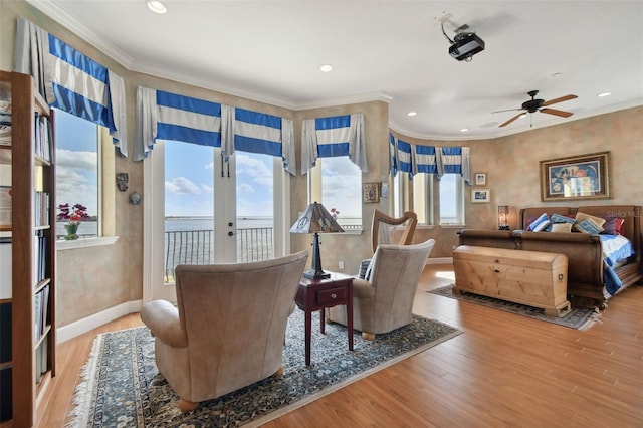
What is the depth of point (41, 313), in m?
1.800
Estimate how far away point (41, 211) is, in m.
1.826
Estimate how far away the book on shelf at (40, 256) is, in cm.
185.7
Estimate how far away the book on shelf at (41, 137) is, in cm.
183.0
